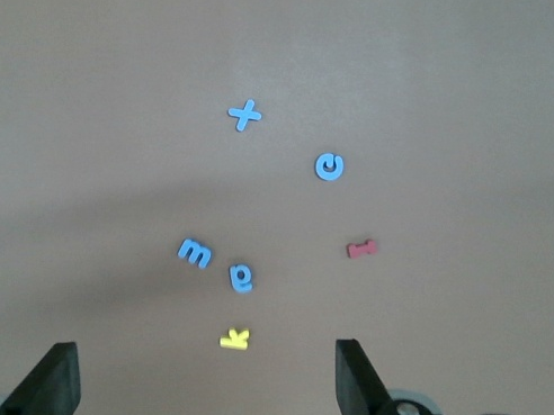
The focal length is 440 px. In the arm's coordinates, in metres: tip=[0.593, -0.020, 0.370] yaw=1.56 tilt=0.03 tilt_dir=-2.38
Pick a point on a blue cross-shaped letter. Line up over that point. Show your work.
Blue cross-shaped letter: at (246, 114)
Spot straight below the gripper: (230, 209)
Gap right in the picture ~ 0.019 m
Gap up in the picture ~ 0.112 m
Picture right, in the arm's axes = (cos(yaw), sin(yaw)) = (cos(1.56), sin(1.56)) = (0.011, 1.000)
Picture up, in the arm's axes = (-sin(yaw), cos(yaw)) = (-1.000, 0.011)
Move = gap right * picture right + gap up * picture up = 0.019 * (0.011, 1.000) + 0.112 * (-1.000, 0.011) = (-0.112, 0.020) m
Goal = tip + move = (0.593, -0.020) + (-0.112, 0.020) = (0.481, 0.000) m
Length of the move = sqrt((-0.112)**2 + 0.020**2) = 0.114 m
Lined up to begin with (within 0.02 m)? 0.114 >= 0.02, so no
